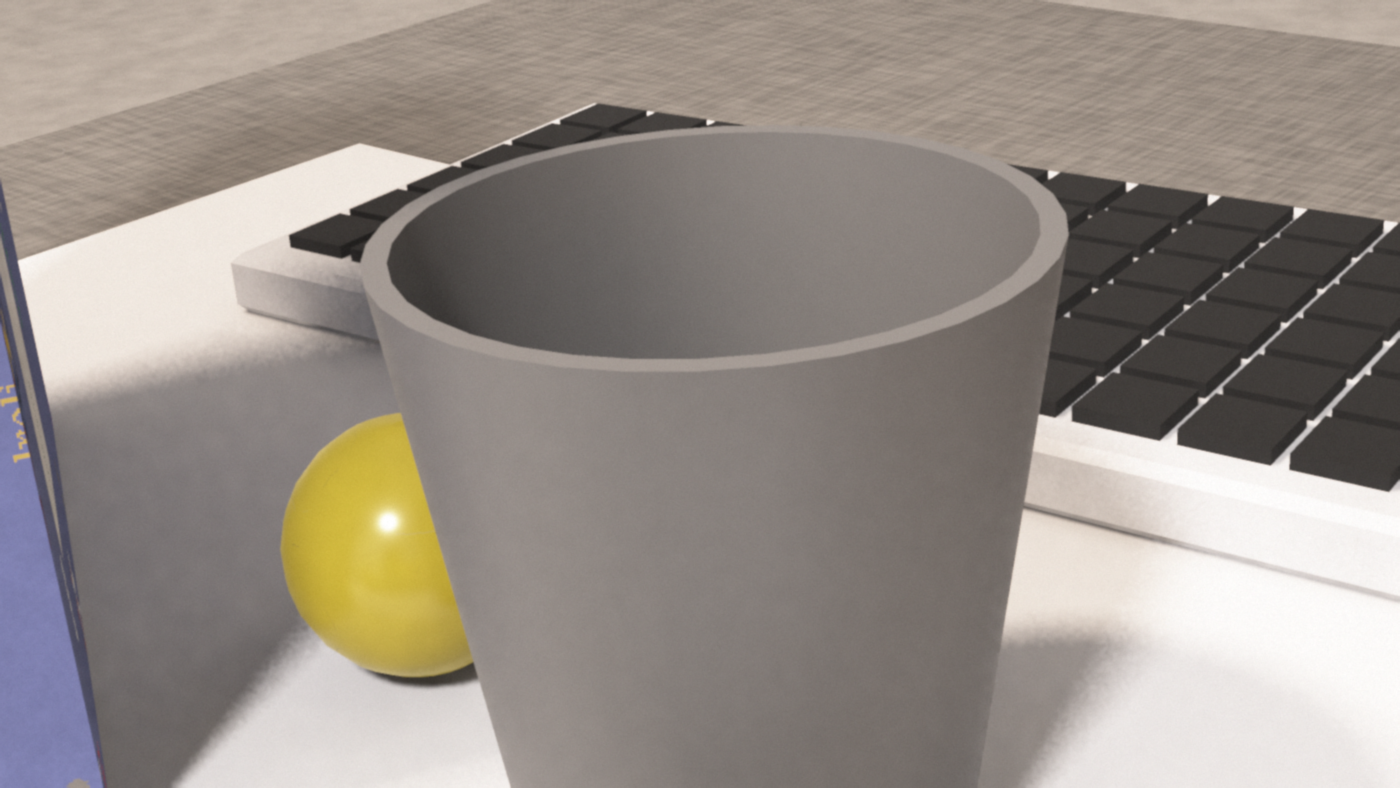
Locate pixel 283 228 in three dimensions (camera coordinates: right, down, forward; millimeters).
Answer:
(-104, -41, 501)

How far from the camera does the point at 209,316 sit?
1.474 feet

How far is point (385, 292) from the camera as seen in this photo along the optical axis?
214 millimetres

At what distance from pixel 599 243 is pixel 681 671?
70 mm

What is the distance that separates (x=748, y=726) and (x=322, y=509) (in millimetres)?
96

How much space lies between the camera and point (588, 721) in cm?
21.9

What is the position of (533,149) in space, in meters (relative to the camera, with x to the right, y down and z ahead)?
(-0.041, -0.060, 0.492)

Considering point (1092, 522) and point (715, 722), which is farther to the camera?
point (1092, 522)

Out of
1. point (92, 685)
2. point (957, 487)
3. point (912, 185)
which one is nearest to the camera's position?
point (957, 487)

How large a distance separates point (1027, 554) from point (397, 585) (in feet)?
0.350

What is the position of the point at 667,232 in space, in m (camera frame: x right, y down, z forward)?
(-0.004, -0.021, 0.263)

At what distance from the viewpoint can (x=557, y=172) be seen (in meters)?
0.255

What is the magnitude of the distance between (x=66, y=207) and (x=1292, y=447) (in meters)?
0.337

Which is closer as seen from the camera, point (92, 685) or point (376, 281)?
point (376, 281)

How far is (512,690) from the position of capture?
0.743 feet

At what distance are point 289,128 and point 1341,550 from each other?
1.198ft

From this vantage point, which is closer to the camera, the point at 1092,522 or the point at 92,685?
the point at 92,685

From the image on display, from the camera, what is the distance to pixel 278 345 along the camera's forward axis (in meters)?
0.431

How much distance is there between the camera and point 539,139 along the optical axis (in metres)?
0.499

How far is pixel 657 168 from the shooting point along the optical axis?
0.853 feet

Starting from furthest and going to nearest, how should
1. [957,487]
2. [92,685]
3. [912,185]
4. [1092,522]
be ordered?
[1092,522] → [92,685] → [912,185] → [957,487]

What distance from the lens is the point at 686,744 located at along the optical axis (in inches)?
8.51

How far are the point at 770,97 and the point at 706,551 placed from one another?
0.395 metres
